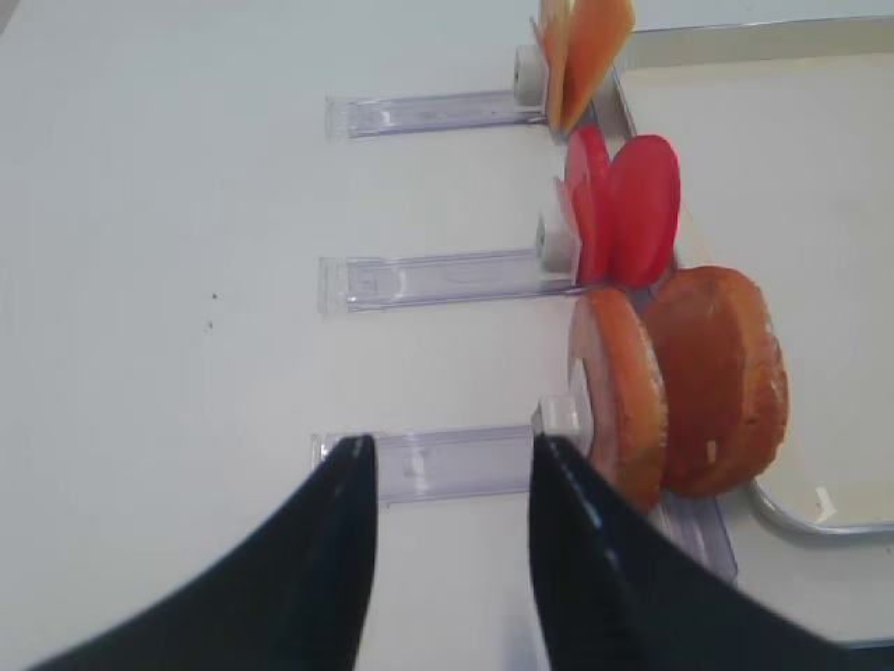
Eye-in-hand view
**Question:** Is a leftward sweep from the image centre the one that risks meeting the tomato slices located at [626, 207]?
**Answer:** no

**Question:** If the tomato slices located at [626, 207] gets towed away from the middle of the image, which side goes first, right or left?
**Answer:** right

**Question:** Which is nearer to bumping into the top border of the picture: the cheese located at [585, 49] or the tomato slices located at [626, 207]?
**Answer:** the cheese

